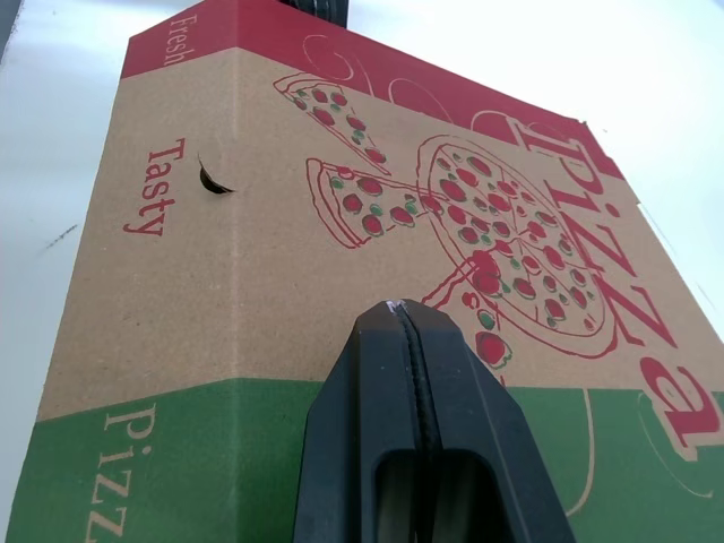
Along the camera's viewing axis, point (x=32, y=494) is 0.080 m out.
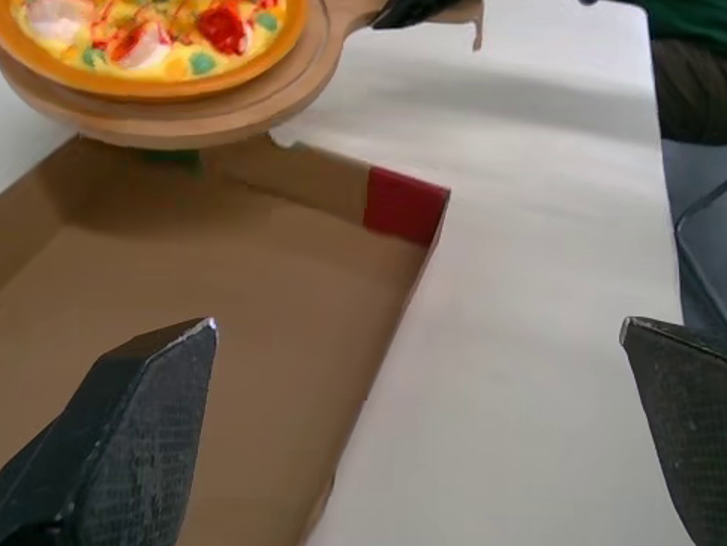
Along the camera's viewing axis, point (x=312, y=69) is 0.315 m out.
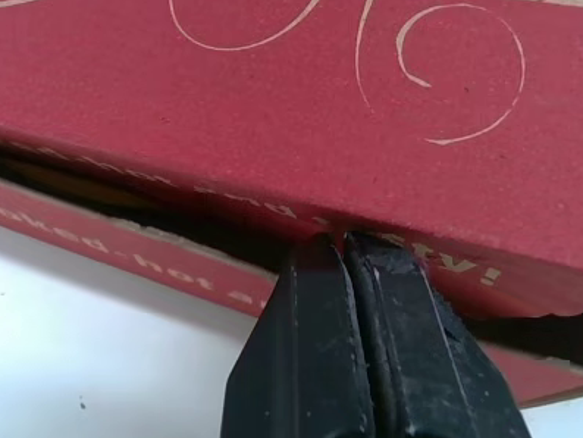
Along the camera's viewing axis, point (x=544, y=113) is 0.088 m out.
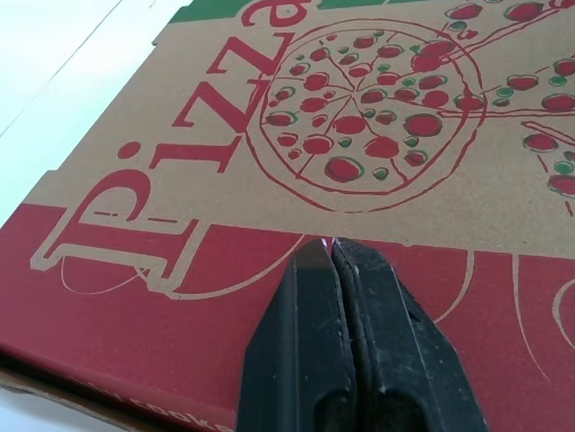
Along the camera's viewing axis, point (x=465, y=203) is 0.111 m out.
